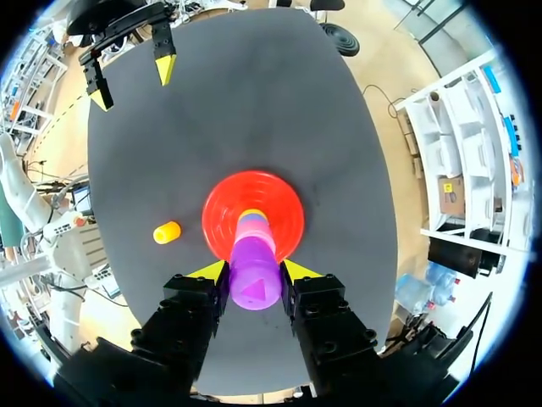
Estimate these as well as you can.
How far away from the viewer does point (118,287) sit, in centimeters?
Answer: 30.0 cm
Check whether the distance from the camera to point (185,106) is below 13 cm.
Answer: No
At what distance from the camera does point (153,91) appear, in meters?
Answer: 0.288 m
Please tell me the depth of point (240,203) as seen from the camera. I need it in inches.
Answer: 11.0 in
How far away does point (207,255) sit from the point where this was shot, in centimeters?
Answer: 30.4 cm
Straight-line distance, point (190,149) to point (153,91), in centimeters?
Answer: 18.3 cm
